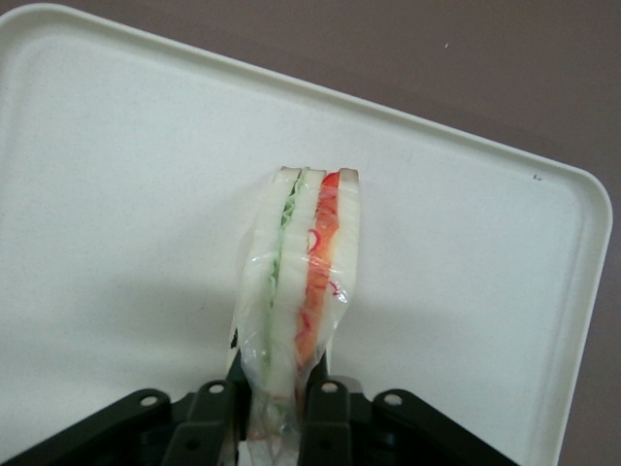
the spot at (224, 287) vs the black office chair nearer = Not in frame.
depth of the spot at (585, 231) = 26 cm.
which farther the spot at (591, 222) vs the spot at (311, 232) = The spot at (591, 222).
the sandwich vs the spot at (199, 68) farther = The spot at (199, 68).
